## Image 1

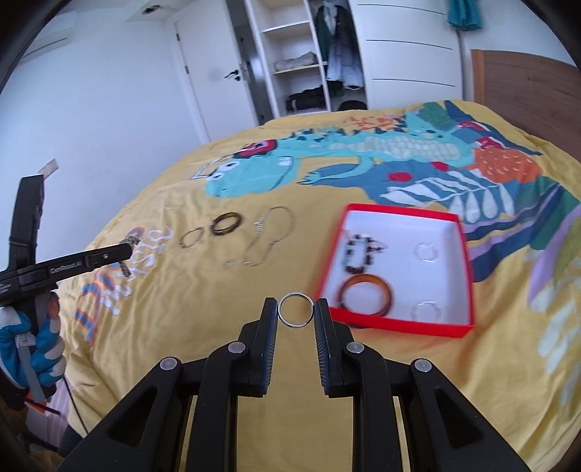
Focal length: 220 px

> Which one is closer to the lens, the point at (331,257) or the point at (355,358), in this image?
point at (355,358)
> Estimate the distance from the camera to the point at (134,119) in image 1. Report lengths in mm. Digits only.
1338
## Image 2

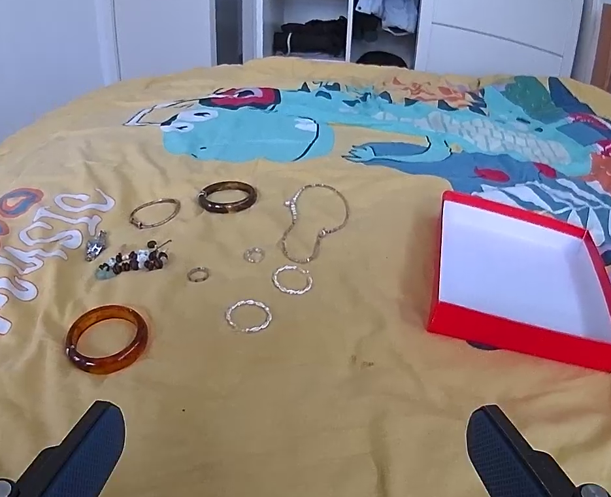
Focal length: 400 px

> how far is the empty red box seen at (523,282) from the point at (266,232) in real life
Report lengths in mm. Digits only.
298
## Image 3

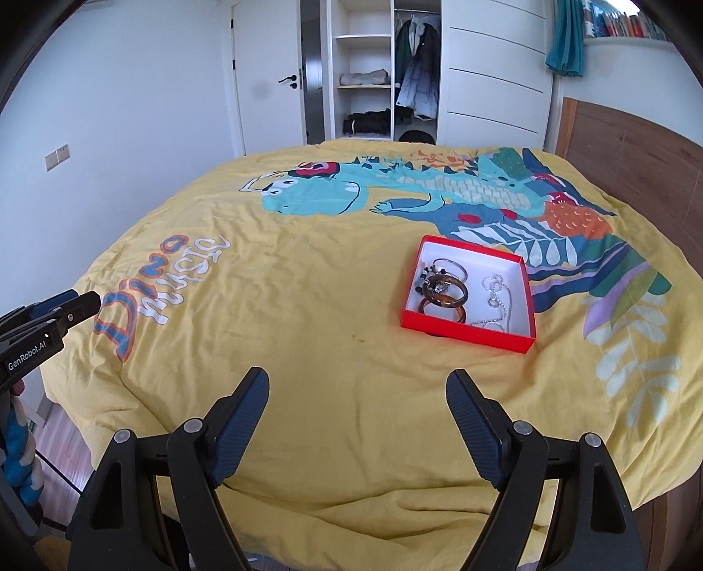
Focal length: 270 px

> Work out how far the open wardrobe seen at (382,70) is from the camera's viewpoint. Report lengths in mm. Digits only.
1355
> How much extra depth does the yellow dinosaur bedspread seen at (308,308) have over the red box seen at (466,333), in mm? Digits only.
67
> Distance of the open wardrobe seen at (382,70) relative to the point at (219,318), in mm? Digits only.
1897
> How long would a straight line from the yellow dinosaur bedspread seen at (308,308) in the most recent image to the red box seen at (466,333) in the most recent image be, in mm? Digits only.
241
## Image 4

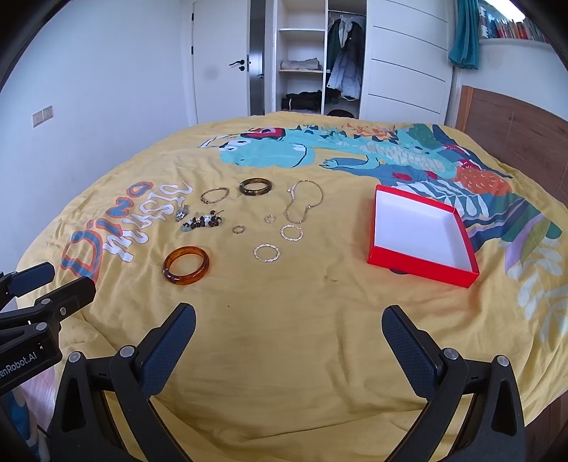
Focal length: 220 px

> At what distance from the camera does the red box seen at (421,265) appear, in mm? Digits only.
288
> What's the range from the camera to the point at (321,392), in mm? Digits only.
189
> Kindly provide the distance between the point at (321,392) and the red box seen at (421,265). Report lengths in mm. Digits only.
229
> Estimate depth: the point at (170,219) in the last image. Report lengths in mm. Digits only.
400
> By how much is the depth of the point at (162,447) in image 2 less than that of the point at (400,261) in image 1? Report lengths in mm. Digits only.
83
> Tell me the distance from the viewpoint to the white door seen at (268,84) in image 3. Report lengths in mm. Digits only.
1545
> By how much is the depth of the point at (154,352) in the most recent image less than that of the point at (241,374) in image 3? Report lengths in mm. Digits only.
264
